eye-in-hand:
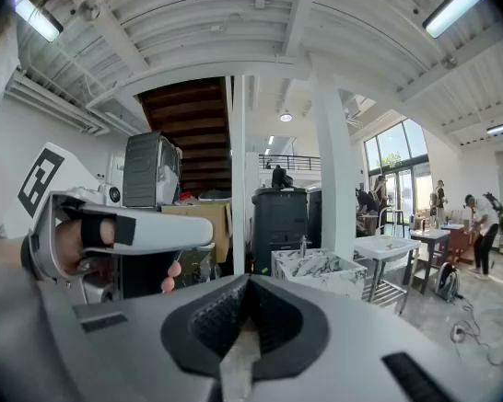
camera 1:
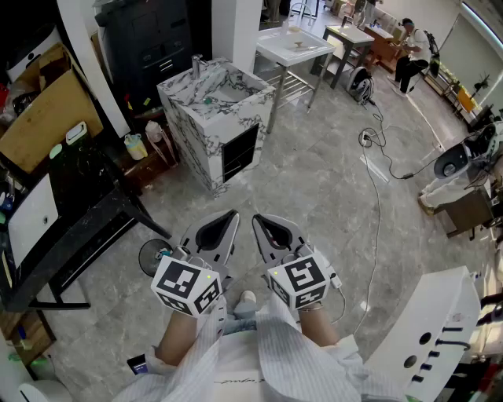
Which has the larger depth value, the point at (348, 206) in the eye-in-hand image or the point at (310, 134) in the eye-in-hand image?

point at (310, 134) in the eye-in-hand image

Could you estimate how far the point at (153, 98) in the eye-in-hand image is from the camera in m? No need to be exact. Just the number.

1.5

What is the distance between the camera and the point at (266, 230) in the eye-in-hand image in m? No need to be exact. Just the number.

1.3

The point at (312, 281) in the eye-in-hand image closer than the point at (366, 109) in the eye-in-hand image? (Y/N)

Y

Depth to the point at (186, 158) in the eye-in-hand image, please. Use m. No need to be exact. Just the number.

2.3

